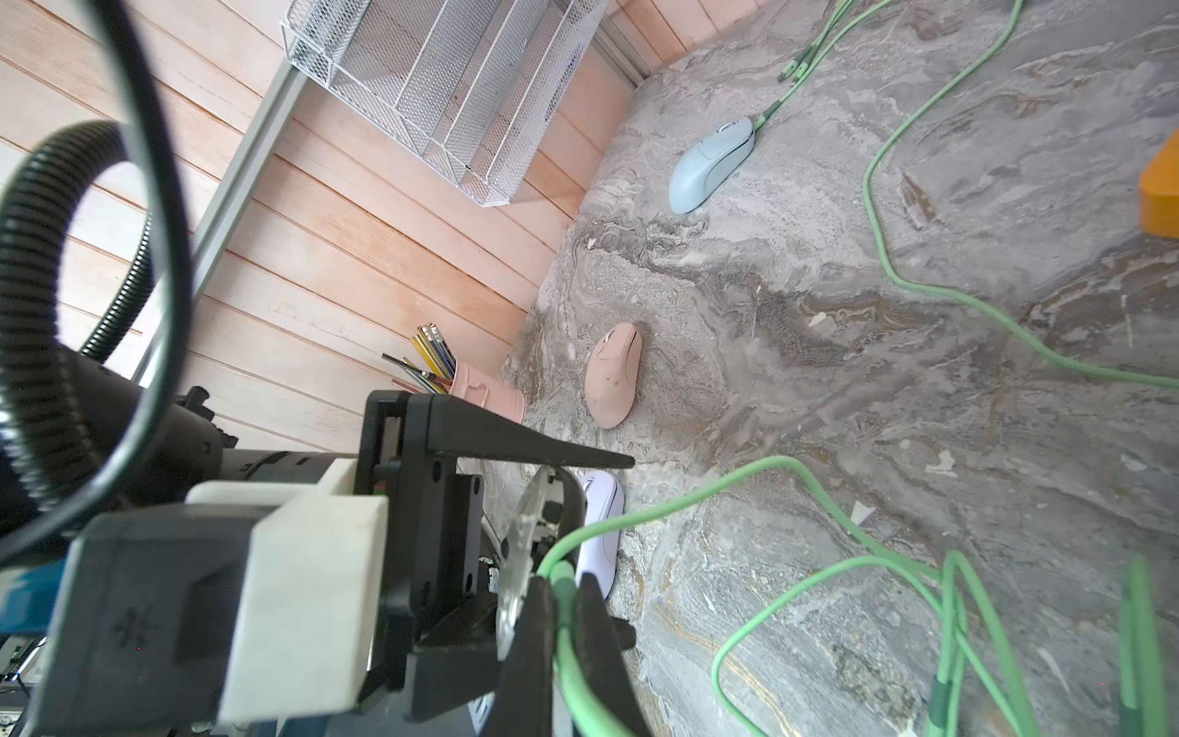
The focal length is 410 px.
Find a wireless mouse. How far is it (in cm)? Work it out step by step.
Location: (714, 157)
Edges: (692, 146), (724, 178)
Size in pixels = sqrt((724 - 692)^2 + (178 - 146)^2) = 45 px
Real size: about 4.8 cm
Distance from the camera = focal length * real size / size in pixels = 410 * 4.8 / 45 = 43.7 cm
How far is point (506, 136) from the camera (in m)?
0.58
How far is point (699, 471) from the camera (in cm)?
33.7
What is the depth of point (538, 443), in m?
0.15
